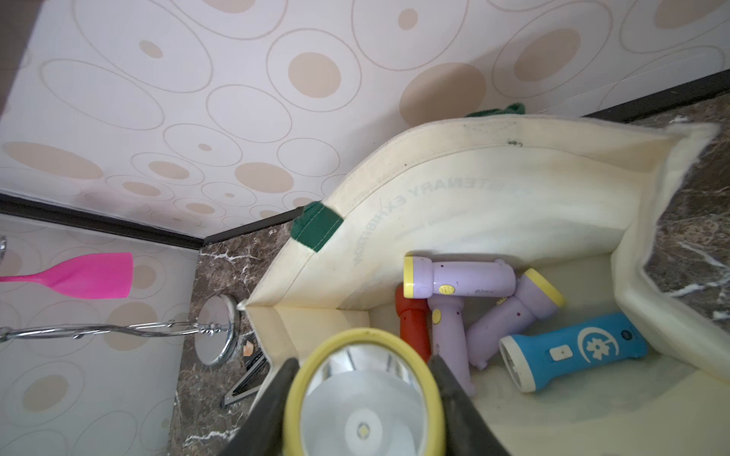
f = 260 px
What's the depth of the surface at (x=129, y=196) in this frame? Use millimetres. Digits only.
527
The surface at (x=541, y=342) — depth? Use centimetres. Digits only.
25
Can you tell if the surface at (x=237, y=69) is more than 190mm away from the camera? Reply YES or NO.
YES
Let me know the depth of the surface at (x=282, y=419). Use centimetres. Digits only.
7
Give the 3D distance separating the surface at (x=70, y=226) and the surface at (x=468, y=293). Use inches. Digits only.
33
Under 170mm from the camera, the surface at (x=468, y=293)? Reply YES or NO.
NO
